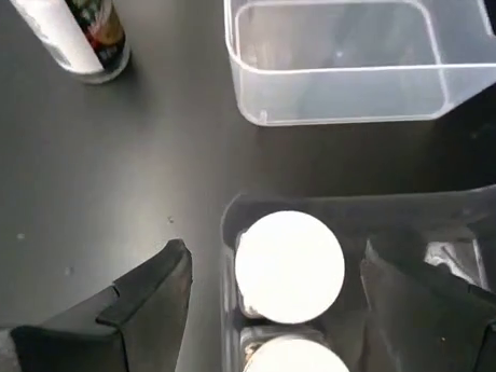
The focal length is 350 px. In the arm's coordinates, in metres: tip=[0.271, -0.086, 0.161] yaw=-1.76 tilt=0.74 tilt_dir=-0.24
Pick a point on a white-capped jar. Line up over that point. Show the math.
White-capped jar: pixel (289, 265)
Going straight down, the gripper lands at: (265, 277)
Offset right in the picture ~ 0.009 m
Offset up in the picture ~ 0.005 m
Picture right, in the arm's axes = (cos(yaw), sin(yaw)) = (cos(-1.76), sin(-1.76)) = (-0.188, -0.982)
Picture up, in the arm's axes = (-sin(yaw), cos(yaw)) = (0.982, -0.188)
Move = offset right * picture right + offset up * picture up = 0.009 * (-0.188, -0.982) + 0.005 * (0.982, -0.188) = (0.003, -0.010) m
Goal = tip + move = (0.271, -0.086) + (0.003, -0.010) = (0.274, -0.096) m
Length of the move = sqrt(0.003**2 + (-0.010)**2) = 0.010 m
Lined up before the move (within 0.02 m)? 0.010 < 0.02, so yes
